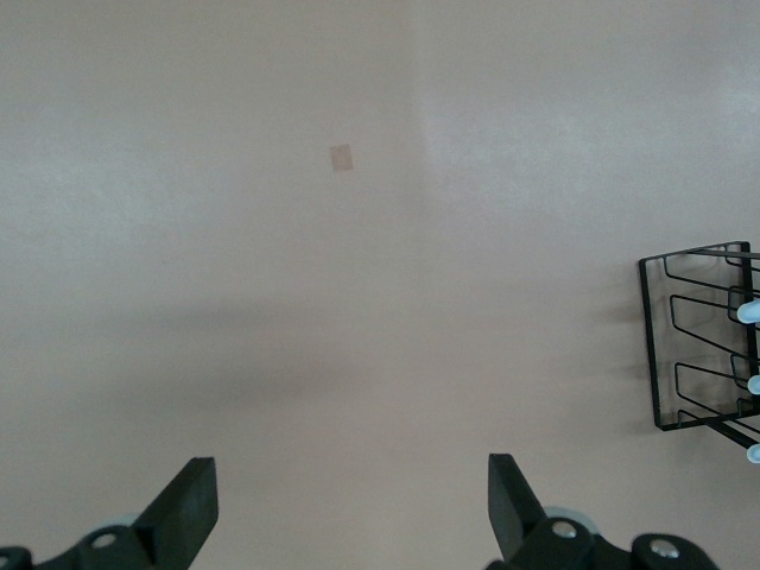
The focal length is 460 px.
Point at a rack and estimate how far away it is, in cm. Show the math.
Pixel: (701, 347)
Edges: (699, 247), (699, 425)
Apparent size = 425 - 247 = 178 px
True size ≈ 22.8 cm
Distance = focal length × true size / apparent size = 460 × 22.8 / 178 = 58.9 cm
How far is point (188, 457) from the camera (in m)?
0.595
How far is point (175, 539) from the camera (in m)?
0.121
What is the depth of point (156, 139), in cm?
54.2
